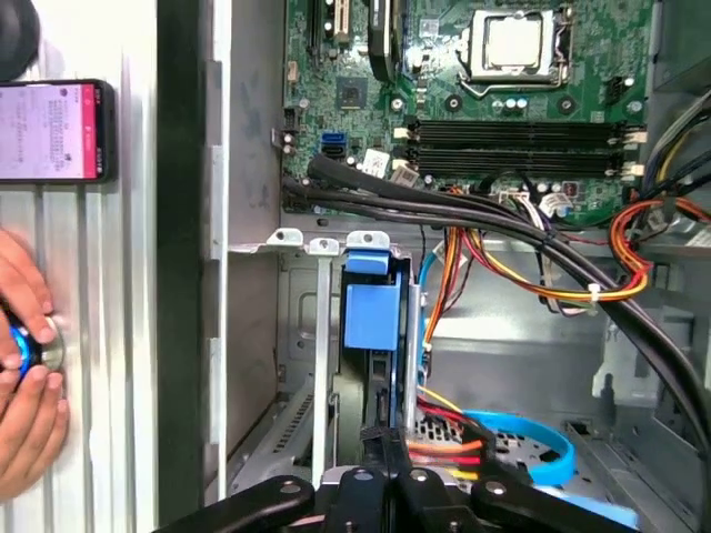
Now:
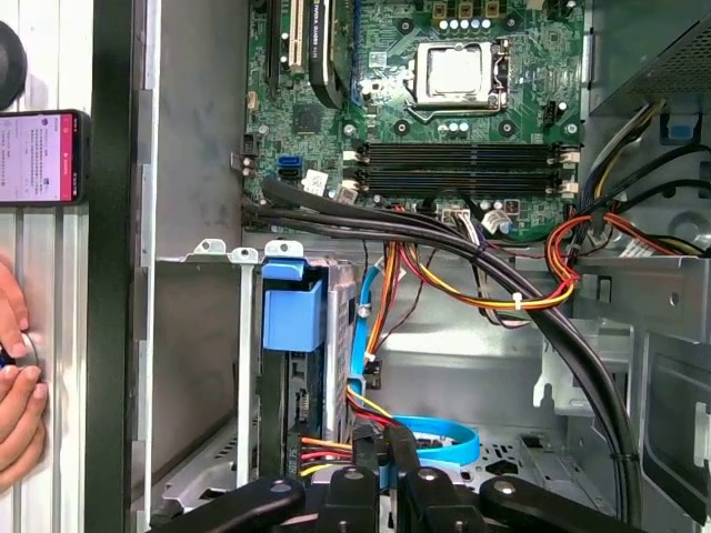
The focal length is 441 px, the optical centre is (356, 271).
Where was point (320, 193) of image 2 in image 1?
[380, 175]
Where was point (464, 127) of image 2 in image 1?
[522, 103]
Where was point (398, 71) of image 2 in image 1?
[450, 41]
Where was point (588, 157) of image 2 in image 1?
[651, 136]
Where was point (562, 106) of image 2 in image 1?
[629, 82]
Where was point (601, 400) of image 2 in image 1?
[688, 399]
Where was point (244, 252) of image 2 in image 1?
[323, 243]
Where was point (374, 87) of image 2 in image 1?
[425, 58]
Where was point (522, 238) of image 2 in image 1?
[578, 222]
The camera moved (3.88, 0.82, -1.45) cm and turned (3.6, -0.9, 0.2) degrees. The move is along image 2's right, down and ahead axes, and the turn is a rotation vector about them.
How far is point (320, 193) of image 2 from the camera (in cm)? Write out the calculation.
Match in image 1: (380, 175)
Lens distortion: small
Without the rotation = (380, 175) rotated by (-3.6, 0.9, -0.2) degrees = (386, 203)
Shift in x = 386 − 320 = 66 px
Pixels from centre = 386 − 356 = 30 px
Depth = (focal length × move right − pixels from centre × move ahead) / shift = (441 × 3.88 − 30 × (-1.45)) / 66 = (1711.08 − (-43.5)) / 66 = 1754.58 / 66 = 26.6 cm
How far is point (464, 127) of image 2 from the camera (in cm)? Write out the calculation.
Match in image 1: (522, 103)
Lens distortion: small
Without the rotation = (522, 103) rotated by (-3.6, 0.9, -0.2) degrees = (526, 133)
Shift in x = 526 − 464 = 62 px
Pixels from centre = 526 − 356 = 170 px
Depth = (focal length × move right − pixels from centre × move ahead) / shift = (441 × 3.88 − 170 × (-1.45)) / 62 = (1711.08 − (-246.5)) / 62 = 1957.58 / 62 = 31.6 cm
